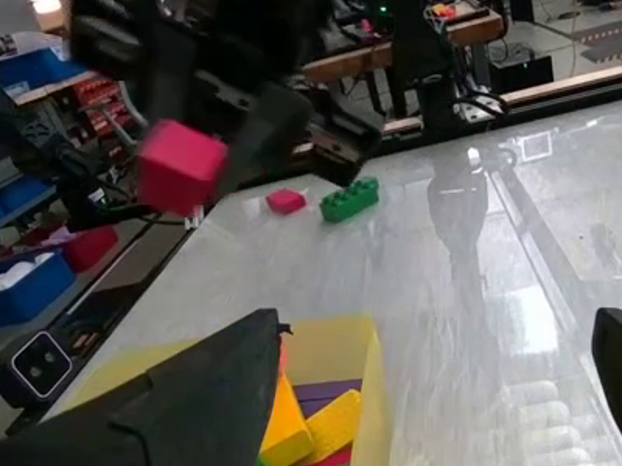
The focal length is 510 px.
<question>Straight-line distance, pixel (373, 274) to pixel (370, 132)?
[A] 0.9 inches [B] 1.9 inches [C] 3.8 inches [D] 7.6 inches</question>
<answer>[D]</answer>
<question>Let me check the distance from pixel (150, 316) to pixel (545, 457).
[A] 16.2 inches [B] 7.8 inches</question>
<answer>[A]</answer>
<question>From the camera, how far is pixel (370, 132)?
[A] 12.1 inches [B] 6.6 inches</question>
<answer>[A]</answer>
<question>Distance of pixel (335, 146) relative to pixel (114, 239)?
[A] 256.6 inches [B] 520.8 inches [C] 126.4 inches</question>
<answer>[C]</answer>
